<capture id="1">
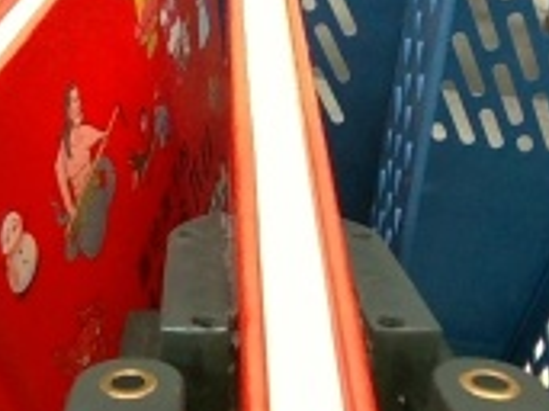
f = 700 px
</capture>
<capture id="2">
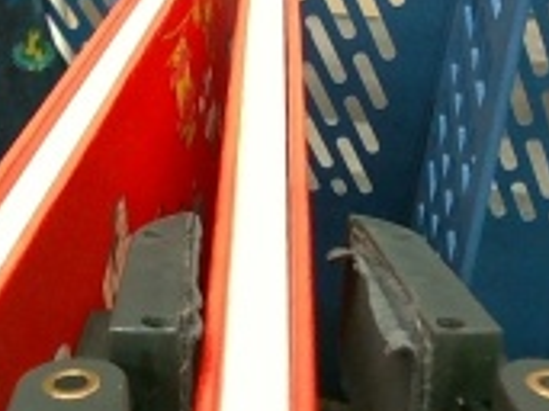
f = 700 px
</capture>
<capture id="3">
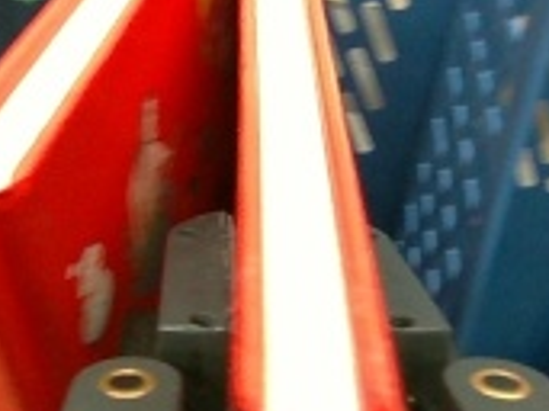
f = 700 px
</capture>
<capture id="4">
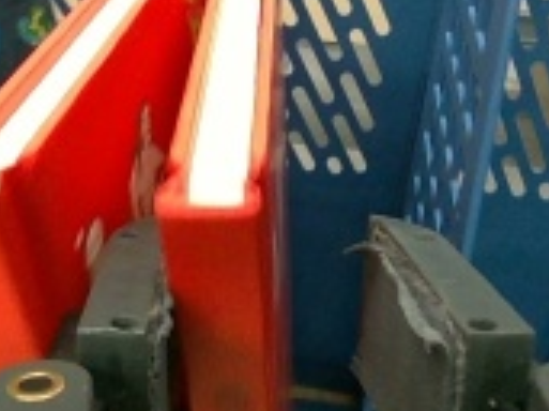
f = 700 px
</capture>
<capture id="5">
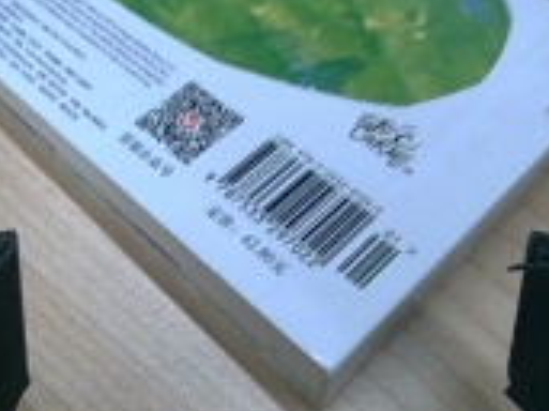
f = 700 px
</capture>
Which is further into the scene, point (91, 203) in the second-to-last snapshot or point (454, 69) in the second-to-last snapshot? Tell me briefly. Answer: I think point (454, 69) in the second-to-last snapshot.
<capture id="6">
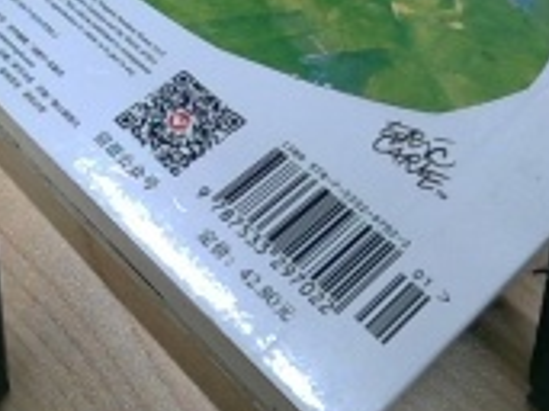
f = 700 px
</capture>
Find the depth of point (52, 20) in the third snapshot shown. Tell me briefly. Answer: It's roughly 0.089 m from the lens.
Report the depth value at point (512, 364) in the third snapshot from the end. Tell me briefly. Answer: Point (512, 364) in the third snapshot from the end sits about 0.073 m away.
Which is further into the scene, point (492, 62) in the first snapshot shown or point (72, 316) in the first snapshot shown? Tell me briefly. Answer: Point (492, 62) in the first snapshot shown.
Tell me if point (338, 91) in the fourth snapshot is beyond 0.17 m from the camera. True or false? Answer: true
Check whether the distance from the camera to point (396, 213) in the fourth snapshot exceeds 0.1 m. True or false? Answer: true
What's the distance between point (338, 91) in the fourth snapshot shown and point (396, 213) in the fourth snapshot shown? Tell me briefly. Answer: About 0.059 m.
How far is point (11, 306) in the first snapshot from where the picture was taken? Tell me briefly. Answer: Roughly 0.100 m from the viewpoint.
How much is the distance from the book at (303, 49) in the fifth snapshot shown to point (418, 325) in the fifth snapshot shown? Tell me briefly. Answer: Approximately 0.056 m.
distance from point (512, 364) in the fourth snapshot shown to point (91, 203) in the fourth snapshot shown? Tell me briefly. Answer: About 0.050 m.
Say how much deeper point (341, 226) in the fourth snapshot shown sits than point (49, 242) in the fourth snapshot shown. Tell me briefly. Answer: About 0.230 m.
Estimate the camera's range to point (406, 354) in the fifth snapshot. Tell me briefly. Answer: 0.119 m.
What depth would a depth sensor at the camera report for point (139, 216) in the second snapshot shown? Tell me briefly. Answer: It's roughly 0.123 m from the lens.
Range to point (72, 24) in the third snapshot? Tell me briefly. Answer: 0.088 m, roughly.
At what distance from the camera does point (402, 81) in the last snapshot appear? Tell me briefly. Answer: 0.112 m or so.
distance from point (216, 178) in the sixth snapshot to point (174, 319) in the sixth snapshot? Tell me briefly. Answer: It's about 0.022 m.
